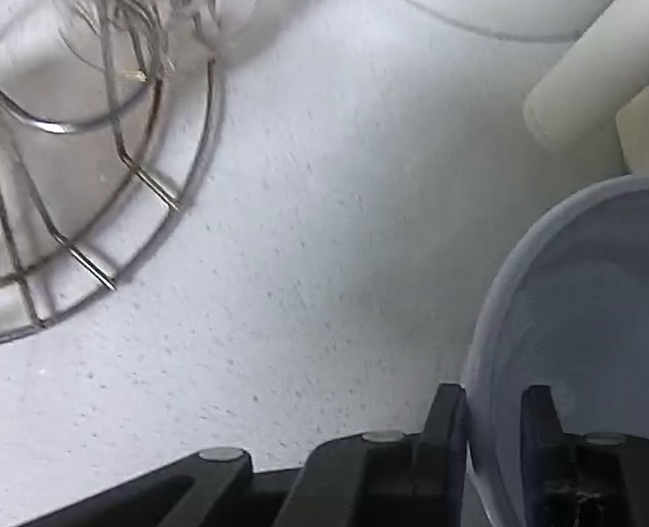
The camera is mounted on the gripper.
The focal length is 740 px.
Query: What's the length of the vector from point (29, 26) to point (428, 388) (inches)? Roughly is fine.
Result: Around 7 inches.
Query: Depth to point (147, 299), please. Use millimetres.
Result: Around 221 millimetres.
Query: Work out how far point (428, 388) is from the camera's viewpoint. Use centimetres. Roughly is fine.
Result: Around 23 centimetres.
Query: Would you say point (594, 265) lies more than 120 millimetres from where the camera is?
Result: Yes.
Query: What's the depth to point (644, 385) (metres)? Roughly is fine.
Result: Around 0.19 metres.
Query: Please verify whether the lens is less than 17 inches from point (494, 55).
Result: Yes.
